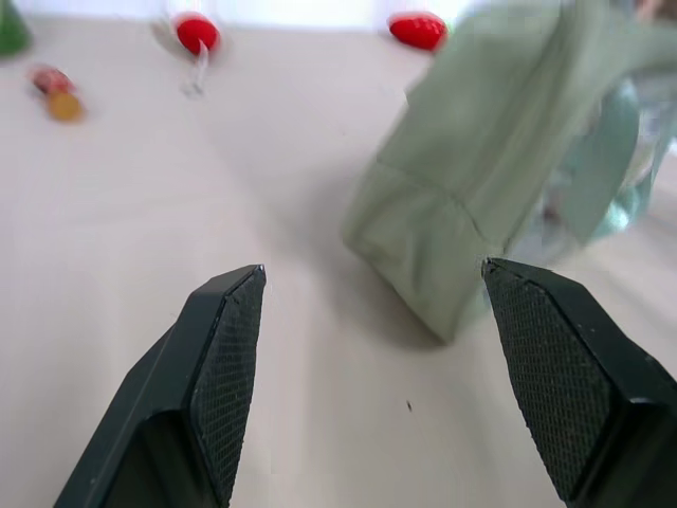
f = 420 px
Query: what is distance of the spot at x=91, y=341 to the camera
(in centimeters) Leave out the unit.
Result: 18.9
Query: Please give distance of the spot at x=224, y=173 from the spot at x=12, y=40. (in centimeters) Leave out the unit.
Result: 26.7
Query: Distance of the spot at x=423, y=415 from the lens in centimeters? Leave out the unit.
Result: 19.5
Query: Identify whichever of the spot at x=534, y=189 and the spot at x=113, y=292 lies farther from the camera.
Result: spot at x=113, y=292
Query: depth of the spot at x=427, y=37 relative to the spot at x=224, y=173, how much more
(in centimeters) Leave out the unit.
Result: 41.8
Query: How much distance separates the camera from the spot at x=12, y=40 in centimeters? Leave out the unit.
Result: 38.2
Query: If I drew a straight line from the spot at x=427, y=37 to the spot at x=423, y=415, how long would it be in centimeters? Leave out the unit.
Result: 71.8
